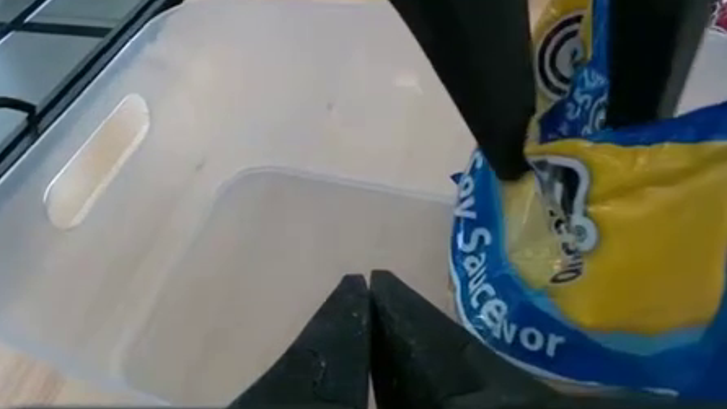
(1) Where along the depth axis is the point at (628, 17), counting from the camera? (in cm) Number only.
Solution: 9.2
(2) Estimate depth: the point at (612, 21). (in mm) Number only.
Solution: 95
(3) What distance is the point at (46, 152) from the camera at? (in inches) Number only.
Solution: 10.4
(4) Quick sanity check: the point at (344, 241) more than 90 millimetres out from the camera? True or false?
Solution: True.
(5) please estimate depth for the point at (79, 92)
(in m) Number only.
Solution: 0.296
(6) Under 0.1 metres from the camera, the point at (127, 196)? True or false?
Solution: False.
